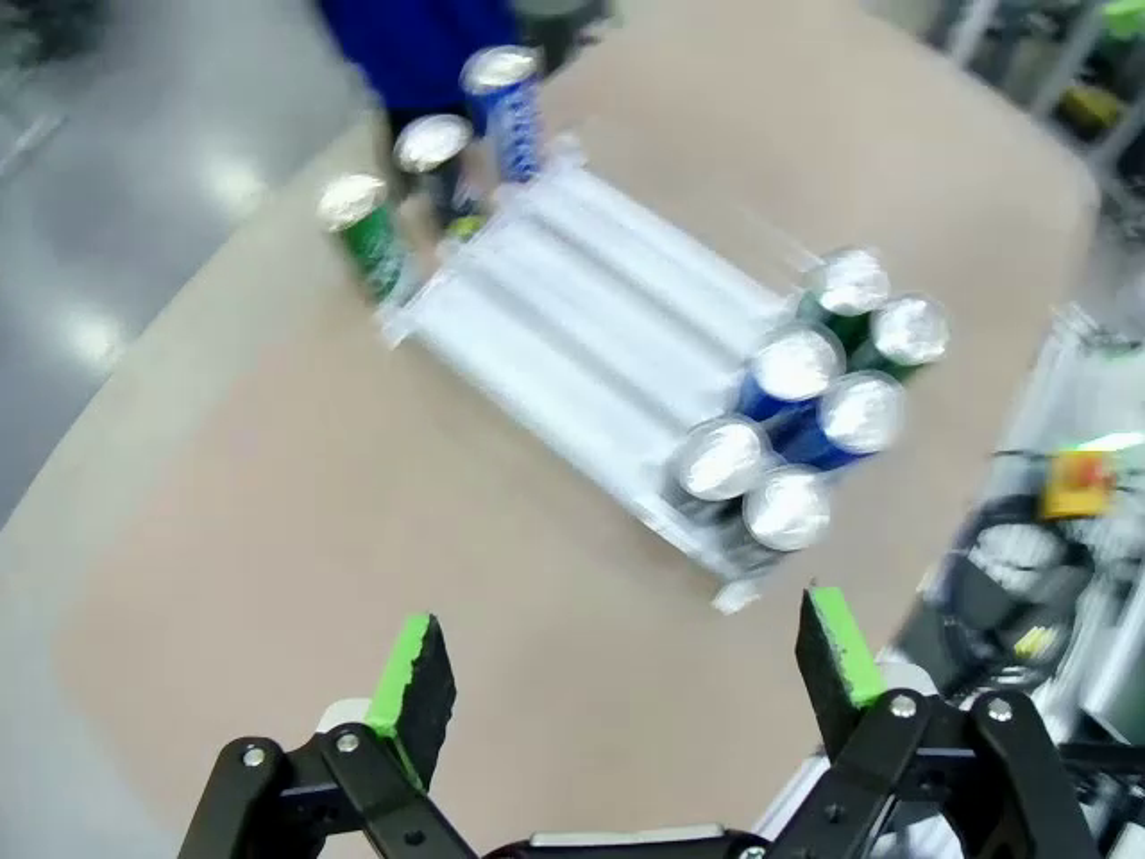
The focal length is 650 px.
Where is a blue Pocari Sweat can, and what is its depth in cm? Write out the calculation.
Position in the image: (797, 362)
Opposite edges: (758, 420), (822, 327)
Size in the image = √((822 − 758)² + (420 − 327)²) = 113 px
Actual size ≈ 7.3 cm
Depth = focal length × actual size / size in the image = 650 × 7.3 / 113 = 42.0 cm
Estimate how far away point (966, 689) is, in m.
0.556
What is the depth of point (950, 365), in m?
0.531
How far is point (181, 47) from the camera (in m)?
1.988
